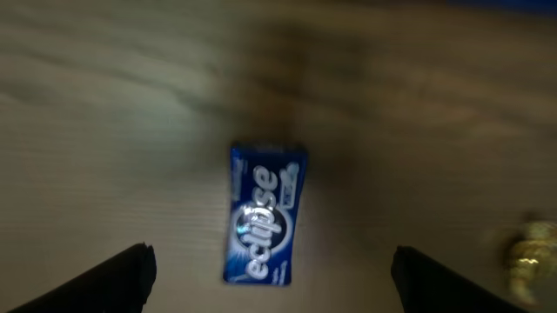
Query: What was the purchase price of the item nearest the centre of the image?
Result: The purchase price cannot be determined from the photo.
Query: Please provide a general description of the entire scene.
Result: A small blue packet labelled "eclipse" lies near the centre of a dimly lit, wood-grained surface, with two dark gripper fingers visible along the bottom edge. A shiny gold object is partly visible at the right, and a strip of blue appears in the upper right corner. The image is somewhat dark and blurry.
Query: Is the point seen at (531,248) leftwards compared to the claw? Format: JSON
Result: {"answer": false}
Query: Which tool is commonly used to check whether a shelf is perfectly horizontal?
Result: A spirit level
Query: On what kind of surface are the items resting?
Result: A brownish, wood-grained surface
Query: Are you pointing at the blue candy box seen at (264,213) closely enough that the miss is under 1.6 inches? Format: JSON
Result: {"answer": true}
